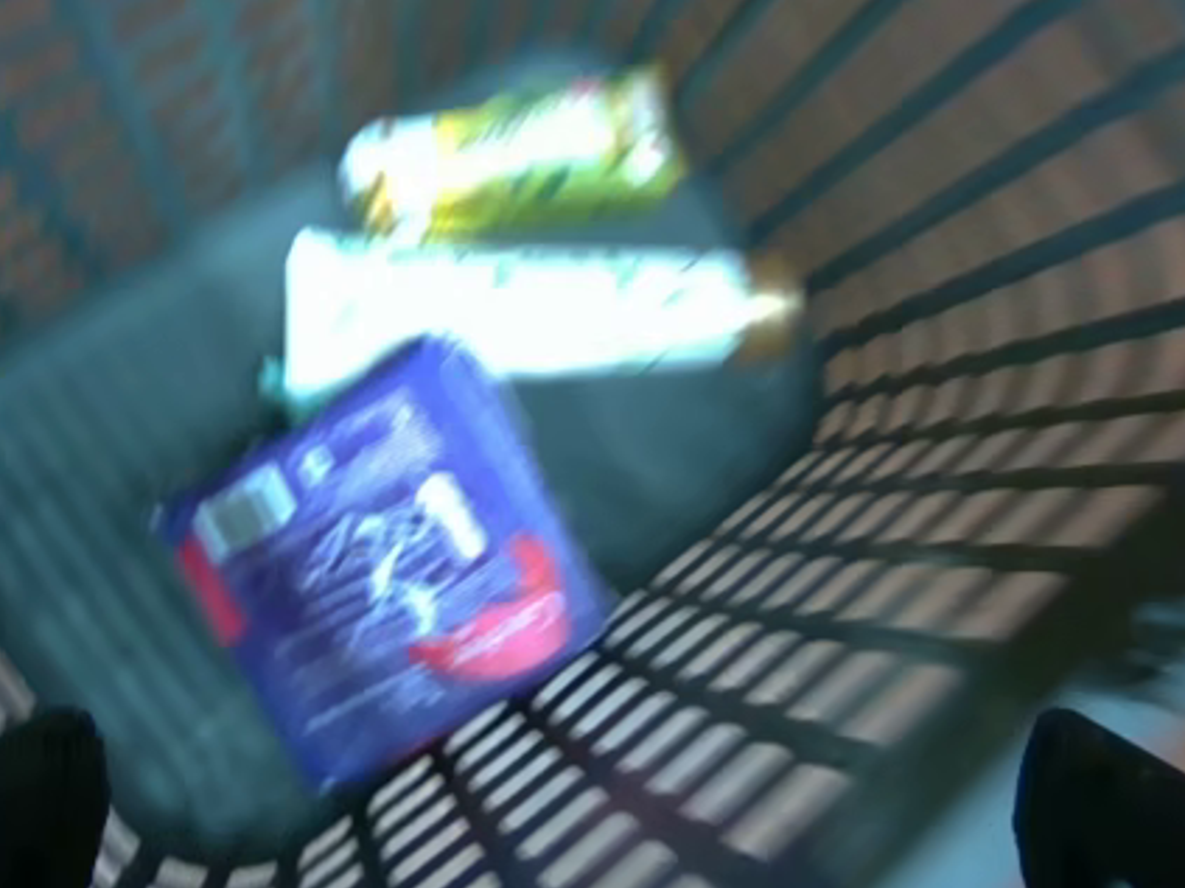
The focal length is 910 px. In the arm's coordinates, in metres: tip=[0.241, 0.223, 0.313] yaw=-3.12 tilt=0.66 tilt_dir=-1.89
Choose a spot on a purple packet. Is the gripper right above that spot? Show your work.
Purple packet: pixel (404, 592)
Where the gripper would land: (380, 639)
Offset right in the image ≈ 0.007 m
Offset up in the image ≈ 0.016 m
Image right, in the arm's axes = (cos(yaw), sin(yaw)) = (cos(-3.12), sin(-3.12)) = (-1.000, -0.022)
Image up, in the arm's axes = (-sin(yaw), cos(yaw)) = (0.022, -1.000)
Move = offset right × image right + offset up × image up = 0.007 × (-1.000, -0.022) + 0.016 × (0.022, -1.000) = (-0.007, -0.016) m
Target = tip + move = (0.241, 0.223) + (-0.007, -0.016) = (0.234, 0.207) m
Distance to move = √((-0.007)² + (-0.016)²) = 0.017 m
Lined up (within 0.02 m)? 0.017 < 0.02, so yes
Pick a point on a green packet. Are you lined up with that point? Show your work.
Green packet: pixel (558, 155)
Where the gripper would land: (380, 639)
Offset right in the image ≈ 0.068 m
Offset up in the image ≈ 0.197 m
Image right, in the arm's axes = (cos(yaw), sin(yaw)) = (cos(-3.12), sin(-3.12)) = (-1.000, -0.022)
Image up, in the arm's axes = (-sin(yaw), cos(yaw)) = (0.022, -1.000)
Move = offset right × image right + offset up × image up = 0.068 × (-1.000, -0.022) + 0.197 × (0.022, -1.000) = (-0.064, -0.198) m
Target = tip + move = (0.241, 0.223) + (-0.064, -0.198) = (0.177, 0.025) m
Distance to move = √((-0.064)² + (-0.198)²) = 0.208 m
Lined up (within 0.02 m)? 0.208 ≥ 0.02, so no
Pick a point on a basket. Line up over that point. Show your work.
Basket: pixel (1063, 135)
Where the gripper would land: (380, 639)
Offset right in the image ≈ 0.199 m
Offset up in the image ≈ 0.160 m
Image right, in the arm's axes = (cos(yaw), sin(yaw)) = (cos(-3.12), sin(-3.12)) = (-1.000, -0.022)
Image up, in the arm's axes = (-sin(yaw), cos(yaw)) = (0.022, -1.000)
Move = offset right × image right + offset up × image up = 0.199 × (-1.000, -0.022) + 0.160 × (0.022, -1.000) = (-0.195, -0.164) m
Target = tip + move = (0.241, 0.223) + (-0.195, -0.164) = (0.046, 0.059) m
Distance to move = √((-0.195)² + (-0.164)²) = 0.255 m
Lined up before moving (within 0.02 m)? 0.255 ≥ 0.02, so no
